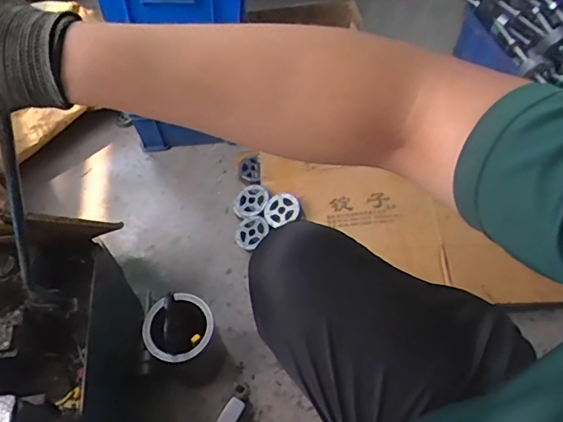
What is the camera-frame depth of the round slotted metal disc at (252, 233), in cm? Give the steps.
Edges: (263, 217), (239, 246)
Real size across the view ≈ 8.1 cm
Apparent size = √((263 - 239)² + (246 - 217)²) = 38 px
Focal length ≈ 500 px
Depth = focal length × real size / apparent size = 500 × 8.1 / 38 = 106.6 cm
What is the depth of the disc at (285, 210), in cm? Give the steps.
Edges: (263, 217), (299, 202)
Real size across the view ≈ 8.5 cm
Apparent size = √((299 - 263)² + (217 - 202)²) = 39 px
Depth = focal length × real size / apparent size = 500 × 8.5 / 39 = 109.0 cm
